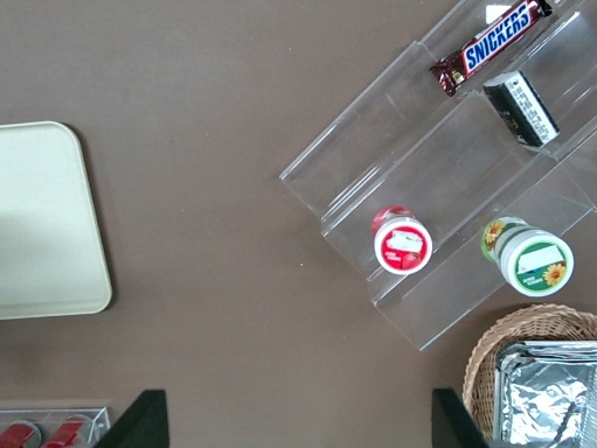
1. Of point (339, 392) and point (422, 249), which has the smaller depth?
point (422, 249)
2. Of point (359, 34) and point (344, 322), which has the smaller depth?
point (359, 34)
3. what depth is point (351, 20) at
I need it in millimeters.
543
